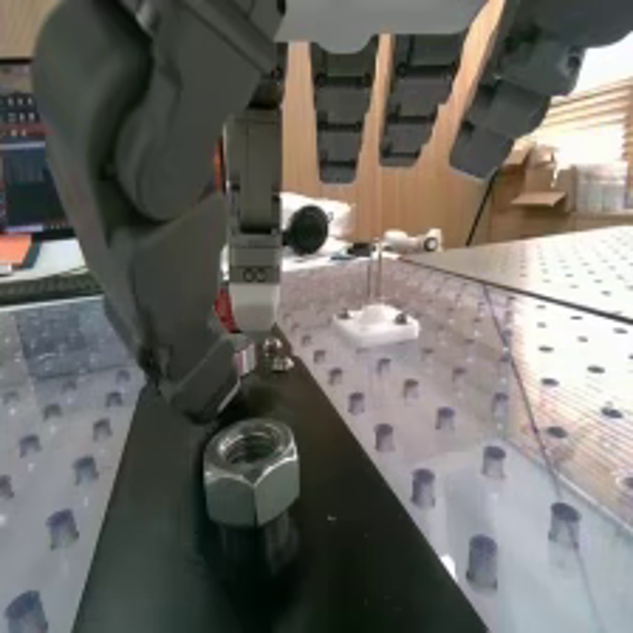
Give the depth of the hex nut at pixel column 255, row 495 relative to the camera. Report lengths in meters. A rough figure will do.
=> 0.07 m
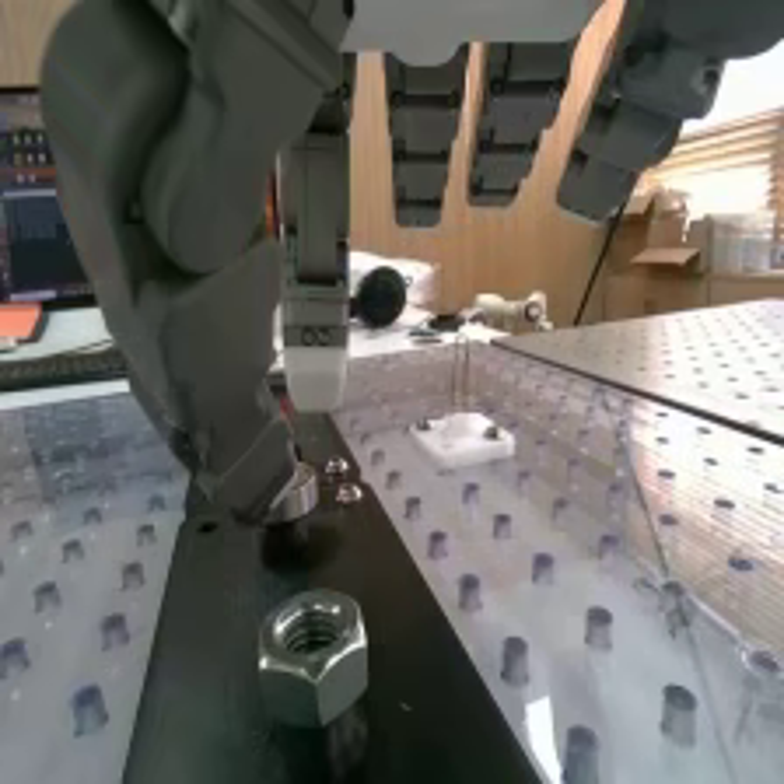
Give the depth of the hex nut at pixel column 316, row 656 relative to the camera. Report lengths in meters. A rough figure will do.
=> 0.08 m
